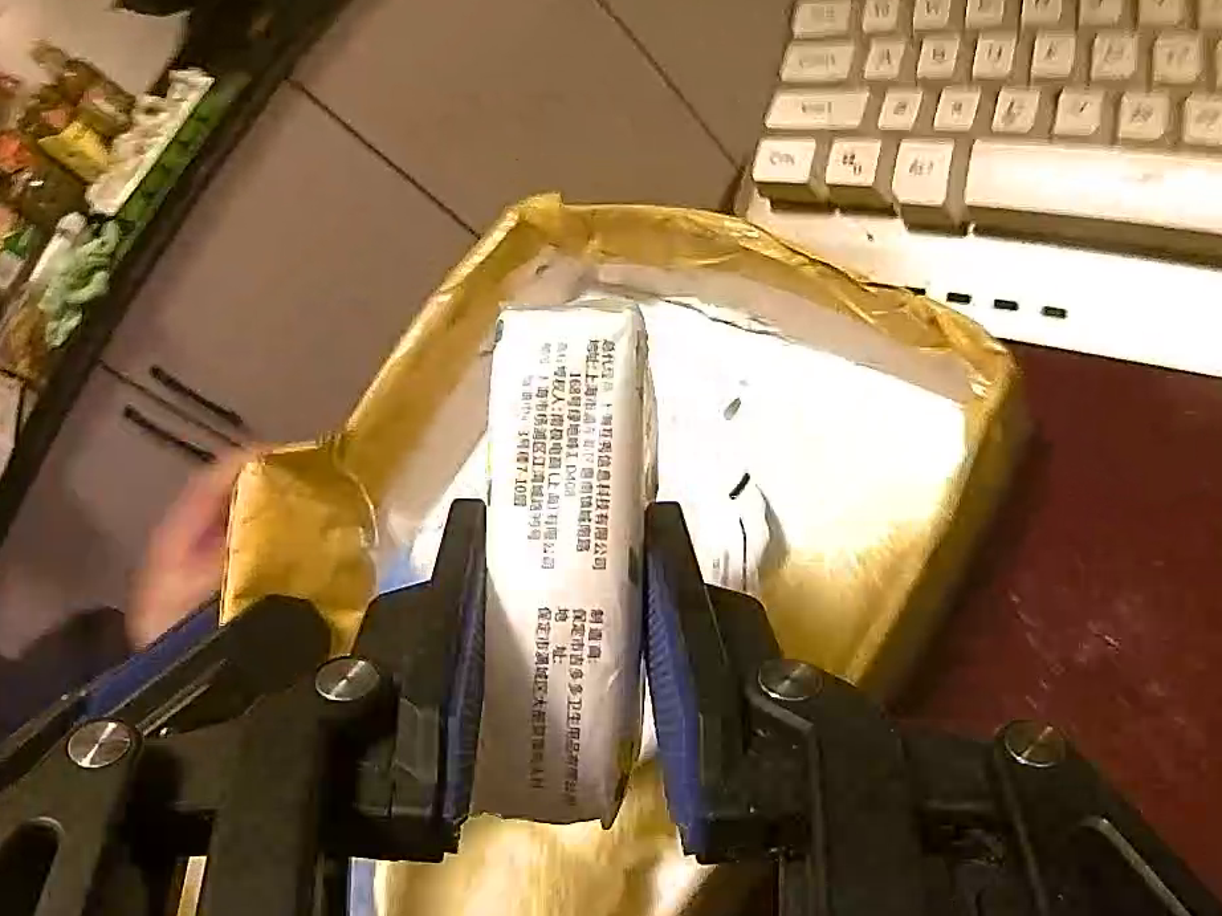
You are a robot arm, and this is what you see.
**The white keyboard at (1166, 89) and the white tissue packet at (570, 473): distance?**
0.185 m

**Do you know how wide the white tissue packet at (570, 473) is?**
0.021 m

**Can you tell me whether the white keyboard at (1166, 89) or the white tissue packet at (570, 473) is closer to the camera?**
The white tissue packet

